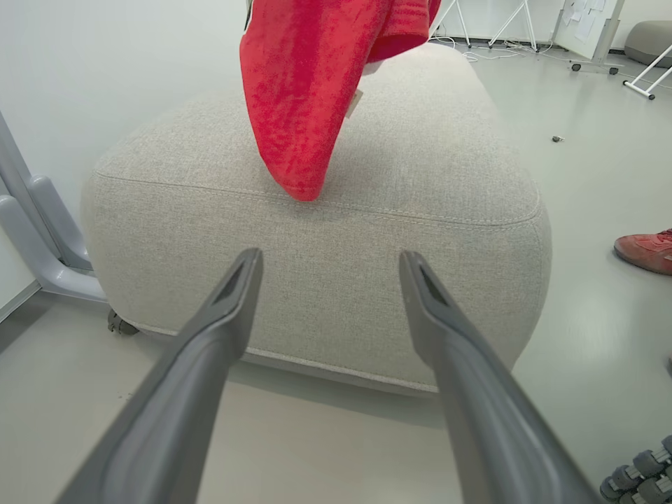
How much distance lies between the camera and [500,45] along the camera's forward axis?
121.09 inches

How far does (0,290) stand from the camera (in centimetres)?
51.1

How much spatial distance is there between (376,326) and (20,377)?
57.9 cm

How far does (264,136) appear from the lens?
0.28 m

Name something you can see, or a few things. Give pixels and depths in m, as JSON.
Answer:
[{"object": "seat", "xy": [319, 281], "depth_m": 0.344}]

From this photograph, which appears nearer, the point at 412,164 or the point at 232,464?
the point at 412,164

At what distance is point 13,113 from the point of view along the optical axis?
488mm

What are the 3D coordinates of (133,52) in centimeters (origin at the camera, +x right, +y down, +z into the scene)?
(-44.6, -44.1, 70.3)

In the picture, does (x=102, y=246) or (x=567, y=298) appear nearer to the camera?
(x=102, y=246)

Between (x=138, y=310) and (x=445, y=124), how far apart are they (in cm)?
46.1

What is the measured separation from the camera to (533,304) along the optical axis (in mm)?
345

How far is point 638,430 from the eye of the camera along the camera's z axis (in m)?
0.48

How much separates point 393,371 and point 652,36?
3338 mm

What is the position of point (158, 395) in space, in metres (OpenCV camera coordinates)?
(-0.032, 0.026, 0.060)

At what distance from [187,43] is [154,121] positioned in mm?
614

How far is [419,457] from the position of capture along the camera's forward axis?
45.7cm

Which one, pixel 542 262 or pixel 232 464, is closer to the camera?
pixel 542 262

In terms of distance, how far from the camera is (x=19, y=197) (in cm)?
51.9
